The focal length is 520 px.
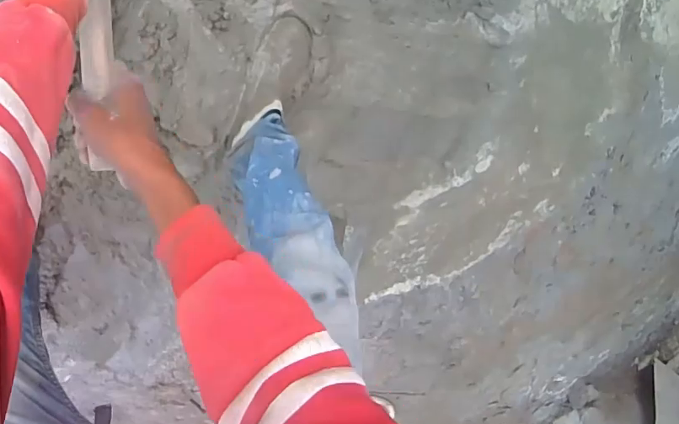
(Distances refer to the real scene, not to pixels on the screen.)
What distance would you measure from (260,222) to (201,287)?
0.354 metres

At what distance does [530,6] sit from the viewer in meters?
1.041

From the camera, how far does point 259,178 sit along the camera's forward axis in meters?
0.770

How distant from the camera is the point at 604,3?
110.7 centimetres

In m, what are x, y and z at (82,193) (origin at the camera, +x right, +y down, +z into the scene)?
(-0.511, -0.034, 0.946)

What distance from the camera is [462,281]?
1.441 metres

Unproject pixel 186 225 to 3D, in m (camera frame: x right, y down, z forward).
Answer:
(-0.119, 0.011, 0.389)

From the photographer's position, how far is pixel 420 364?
1.564m

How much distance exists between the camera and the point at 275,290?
37.3 centimetres

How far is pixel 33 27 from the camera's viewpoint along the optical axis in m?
0.290

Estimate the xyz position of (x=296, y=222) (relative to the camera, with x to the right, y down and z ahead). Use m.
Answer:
(-0.057, 0.013, 0.685)

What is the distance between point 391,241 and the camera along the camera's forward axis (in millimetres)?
1277

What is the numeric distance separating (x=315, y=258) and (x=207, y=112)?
441 millimetres

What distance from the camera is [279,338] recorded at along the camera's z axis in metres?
0.360
